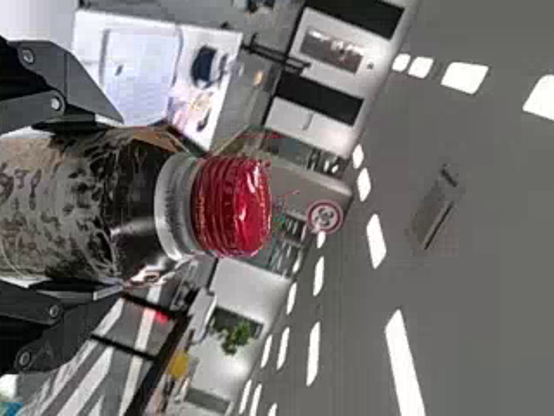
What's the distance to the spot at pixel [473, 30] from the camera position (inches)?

189.5 in.

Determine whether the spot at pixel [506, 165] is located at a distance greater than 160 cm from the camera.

Yes.

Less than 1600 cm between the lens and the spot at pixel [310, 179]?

Yes.

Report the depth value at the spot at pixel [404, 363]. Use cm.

328.8 cm.

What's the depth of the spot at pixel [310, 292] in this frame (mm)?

8080 mm.

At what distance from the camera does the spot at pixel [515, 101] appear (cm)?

314.5 cm.

